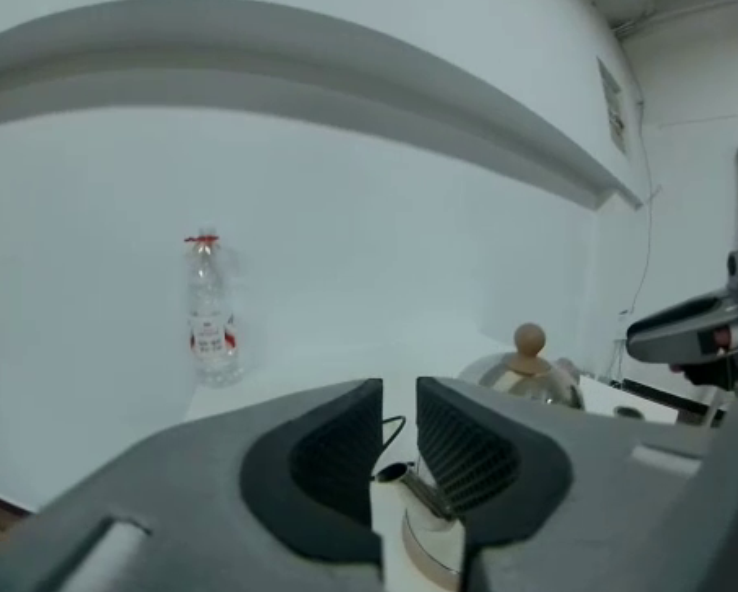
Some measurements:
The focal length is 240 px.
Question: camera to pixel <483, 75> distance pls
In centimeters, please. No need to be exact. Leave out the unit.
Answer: 41

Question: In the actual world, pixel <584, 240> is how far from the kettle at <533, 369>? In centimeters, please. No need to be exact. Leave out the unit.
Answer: 136

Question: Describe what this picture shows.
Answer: A gripper with dark ribbed fingers is over a white surface with a shiny metal spouted object, a rounded metal lid with a wooden knob and a clear plastic bottle by a white wall, while another gripper-like device is visible at the right.

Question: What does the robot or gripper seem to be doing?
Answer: The gripper seems to be reaching toward a shiny metal object with a spout, perhaps to grasp it.

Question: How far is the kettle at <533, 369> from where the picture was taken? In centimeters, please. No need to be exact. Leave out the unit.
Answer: 15

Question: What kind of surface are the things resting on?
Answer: They are on a plain white surface next to a white wall.

